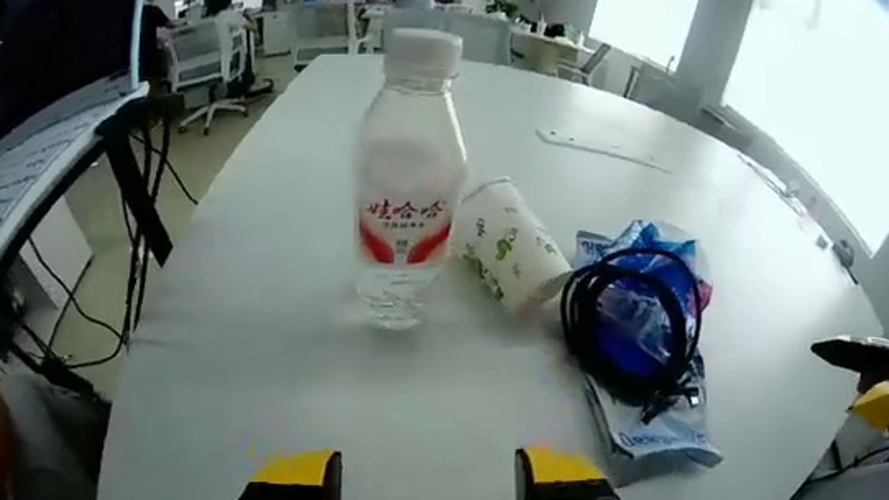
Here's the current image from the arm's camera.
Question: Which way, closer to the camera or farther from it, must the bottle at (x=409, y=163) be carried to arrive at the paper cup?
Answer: Farther.

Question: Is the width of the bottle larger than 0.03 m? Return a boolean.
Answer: True

